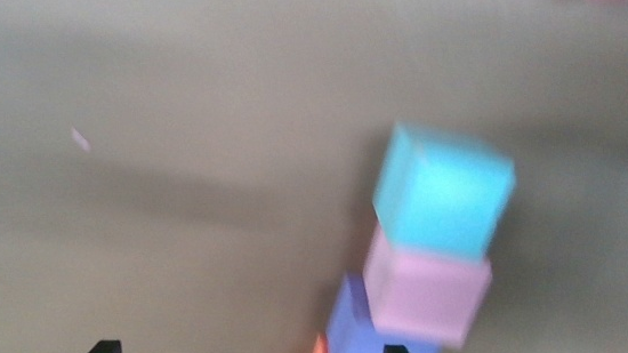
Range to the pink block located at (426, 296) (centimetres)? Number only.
28.0

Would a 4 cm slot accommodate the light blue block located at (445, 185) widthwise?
Nope

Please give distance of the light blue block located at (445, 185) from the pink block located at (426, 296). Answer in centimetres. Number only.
7.4

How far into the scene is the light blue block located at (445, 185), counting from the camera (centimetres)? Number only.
25.5

